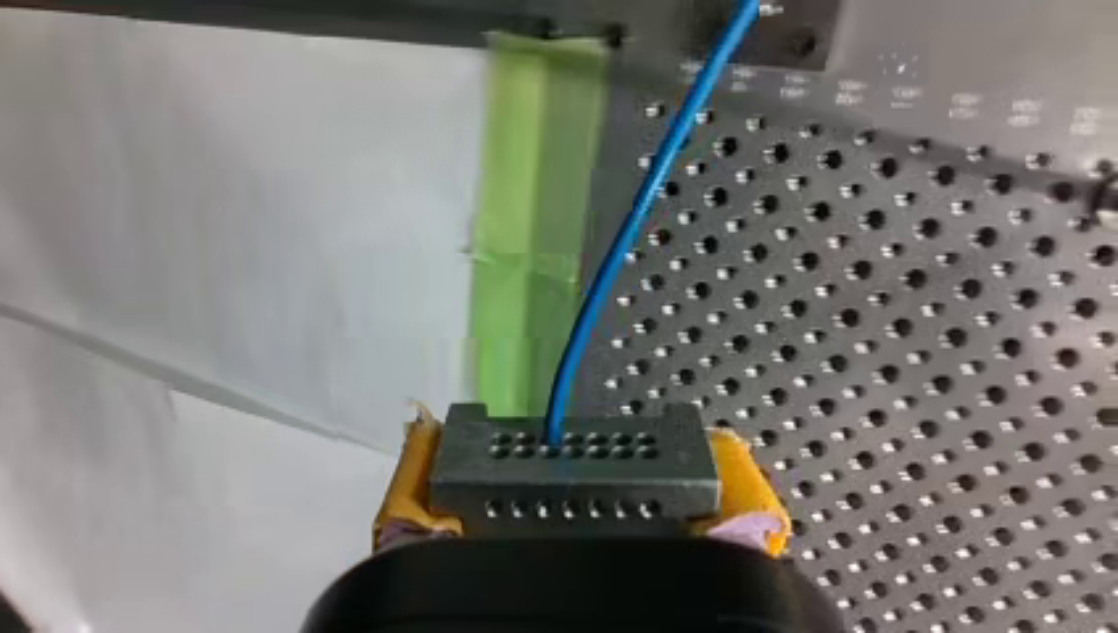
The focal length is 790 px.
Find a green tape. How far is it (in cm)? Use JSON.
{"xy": [544, 72], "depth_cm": 32.8}
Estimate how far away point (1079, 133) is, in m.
0.278
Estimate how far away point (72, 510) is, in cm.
52.3
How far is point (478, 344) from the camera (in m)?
0.378
